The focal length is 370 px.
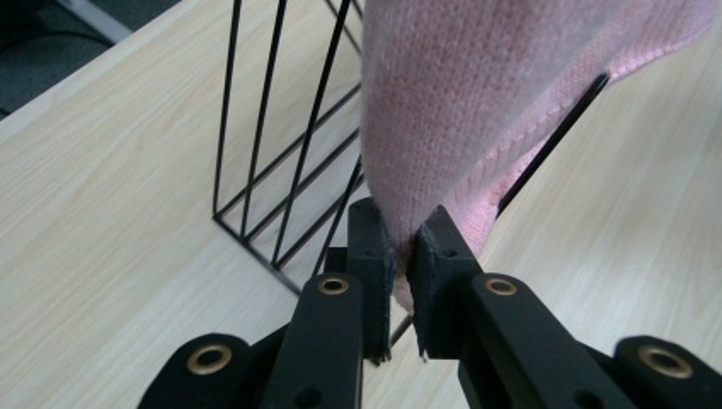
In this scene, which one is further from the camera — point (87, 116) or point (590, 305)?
point (87, 116)

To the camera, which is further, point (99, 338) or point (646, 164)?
point (646, 164)

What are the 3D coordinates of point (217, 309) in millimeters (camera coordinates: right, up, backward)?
(-100, -73, -256)

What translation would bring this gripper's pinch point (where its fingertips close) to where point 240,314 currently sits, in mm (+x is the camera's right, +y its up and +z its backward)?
(-93, -68, -141)

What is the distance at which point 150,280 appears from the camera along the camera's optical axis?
26.6cm

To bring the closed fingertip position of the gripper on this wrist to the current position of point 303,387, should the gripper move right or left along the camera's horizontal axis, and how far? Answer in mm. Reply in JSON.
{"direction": "left", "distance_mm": 17}

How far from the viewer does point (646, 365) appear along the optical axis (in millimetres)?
52

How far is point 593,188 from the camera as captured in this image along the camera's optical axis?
11.78 inches

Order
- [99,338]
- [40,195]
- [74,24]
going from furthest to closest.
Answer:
[74,24] → [40,195] → [99,338]

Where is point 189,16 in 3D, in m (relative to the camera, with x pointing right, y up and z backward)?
(-0.178, 0.195, -0.380)

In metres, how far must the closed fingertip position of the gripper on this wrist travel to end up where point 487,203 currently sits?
0.06

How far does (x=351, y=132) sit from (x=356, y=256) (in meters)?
0.25

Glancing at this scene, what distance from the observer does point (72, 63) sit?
1315mm

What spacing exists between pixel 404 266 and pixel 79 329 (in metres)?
0.26

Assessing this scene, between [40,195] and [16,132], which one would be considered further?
[16,132]

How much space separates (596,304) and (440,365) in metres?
0.12

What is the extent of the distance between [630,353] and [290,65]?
35.3cm

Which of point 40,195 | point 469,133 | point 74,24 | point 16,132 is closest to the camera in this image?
point 469,133

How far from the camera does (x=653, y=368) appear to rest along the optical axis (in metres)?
0.05

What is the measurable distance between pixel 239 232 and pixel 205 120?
4.53 inches

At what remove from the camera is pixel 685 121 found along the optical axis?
1.078ft

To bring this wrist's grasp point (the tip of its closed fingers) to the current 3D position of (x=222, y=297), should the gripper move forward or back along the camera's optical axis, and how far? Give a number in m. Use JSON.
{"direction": "forward", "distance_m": 0.146}

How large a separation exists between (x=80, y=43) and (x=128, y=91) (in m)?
1.40

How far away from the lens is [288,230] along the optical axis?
0.28m

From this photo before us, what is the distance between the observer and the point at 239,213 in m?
0.29

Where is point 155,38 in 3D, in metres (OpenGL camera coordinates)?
(-0.205, 0.166, -0.367)

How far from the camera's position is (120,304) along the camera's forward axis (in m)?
0.26
